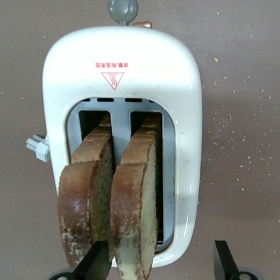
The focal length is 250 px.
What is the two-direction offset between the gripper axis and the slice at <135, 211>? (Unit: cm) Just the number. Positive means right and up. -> (-1.4, 3.0)
